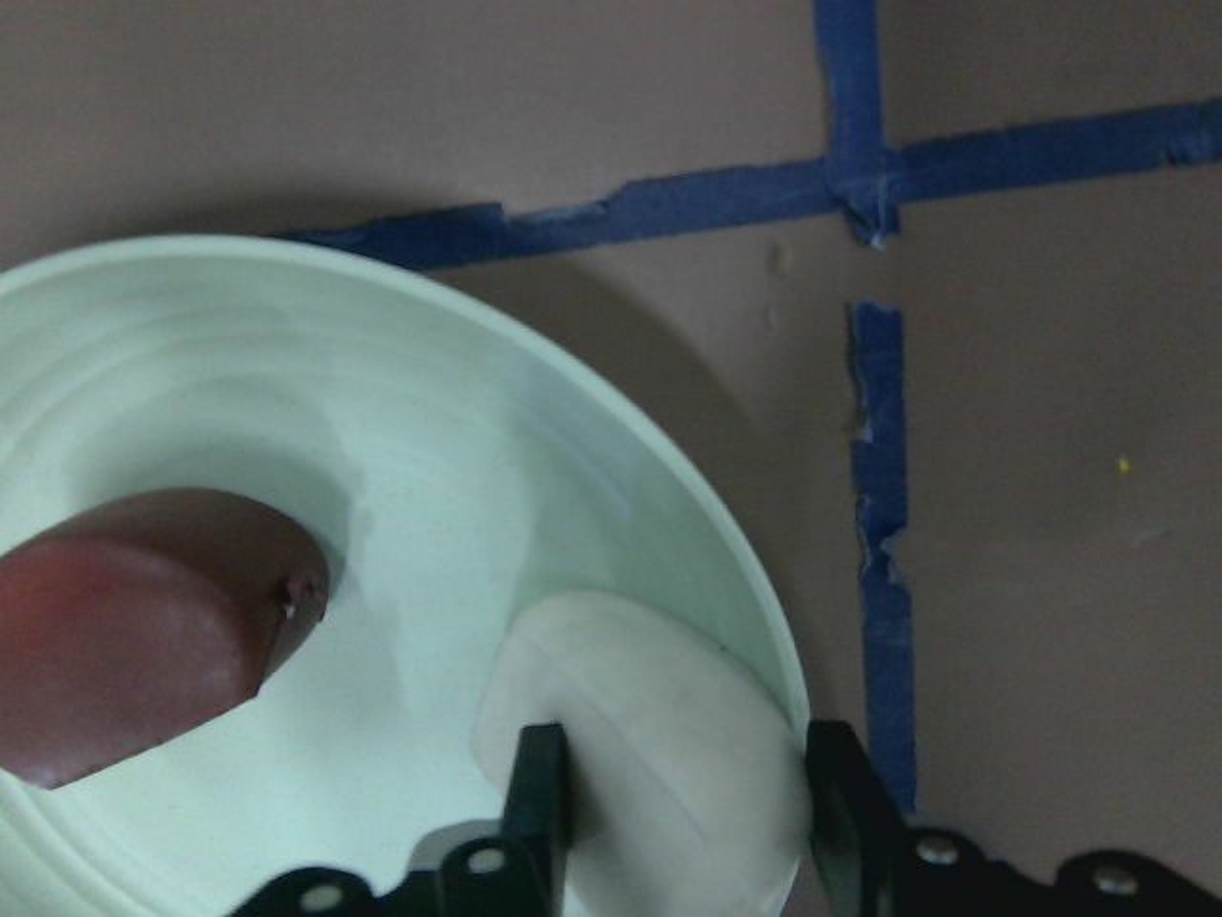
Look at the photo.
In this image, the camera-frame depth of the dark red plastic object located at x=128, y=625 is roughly 14.6 centimetres.
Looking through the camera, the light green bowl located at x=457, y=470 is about 16.8 centimetres away.
